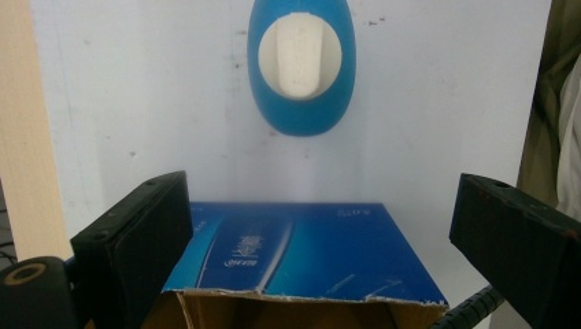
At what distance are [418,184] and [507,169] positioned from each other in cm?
9.2

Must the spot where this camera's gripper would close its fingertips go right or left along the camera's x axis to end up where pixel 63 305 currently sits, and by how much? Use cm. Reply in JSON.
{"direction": "left", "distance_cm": 5.0}

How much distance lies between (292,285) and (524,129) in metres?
0.29

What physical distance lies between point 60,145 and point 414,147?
0.38 meters

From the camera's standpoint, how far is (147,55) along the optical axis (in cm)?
29.8

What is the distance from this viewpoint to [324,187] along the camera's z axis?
31.8 cm

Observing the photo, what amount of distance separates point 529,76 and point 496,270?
296 mm

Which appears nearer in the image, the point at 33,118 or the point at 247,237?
the point at 247,237

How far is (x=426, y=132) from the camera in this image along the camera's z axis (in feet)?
0.99

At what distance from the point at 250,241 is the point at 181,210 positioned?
14.3cm

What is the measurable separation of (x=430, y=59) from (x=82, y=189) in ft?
1.30

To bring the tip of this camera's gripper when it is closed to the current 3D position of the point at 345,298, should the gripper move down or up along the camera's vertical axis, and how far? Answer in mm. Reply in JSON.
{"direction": "down", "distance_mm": 65}

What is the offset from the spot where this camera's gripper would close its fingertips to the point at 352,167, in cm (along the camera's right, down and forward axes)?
(5.5, -0.5, 19.8)

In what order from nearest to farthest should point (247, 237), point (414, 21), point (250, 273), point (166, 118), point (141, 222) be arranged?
point (141, 222) < point (250, 273) < point (247, 237) < point (414, 21) < point (166, 118)

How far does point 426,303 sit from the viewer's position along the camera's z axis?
0.516 feet

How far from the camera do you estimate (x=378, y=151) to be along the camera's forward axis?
0.31 metres

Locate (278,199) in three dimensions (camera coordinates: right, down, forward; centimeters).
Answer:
(-1.3, 3.7, 32.2)

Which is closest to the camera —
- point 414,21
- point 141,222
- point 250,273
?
point 141,222

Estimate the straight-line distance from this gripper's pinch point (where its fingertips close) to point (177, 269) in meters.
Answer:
0.12

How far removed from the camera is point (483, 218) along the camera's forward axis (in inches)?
3.26

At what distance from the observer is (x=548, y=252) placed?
6.4 cm

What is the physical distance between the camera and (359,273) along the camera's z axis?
184 millimetres

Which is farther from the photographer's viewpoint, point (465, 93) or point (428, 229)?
point (428, 229)

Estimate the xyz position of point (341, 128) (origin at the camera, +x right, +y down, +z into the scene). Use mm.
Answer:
(52, -38, 304)

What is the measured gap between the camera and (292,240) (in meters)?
0.23

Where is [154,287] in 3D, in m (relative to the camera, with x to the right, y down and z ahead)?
(-0.035, 0.031, 0.075)
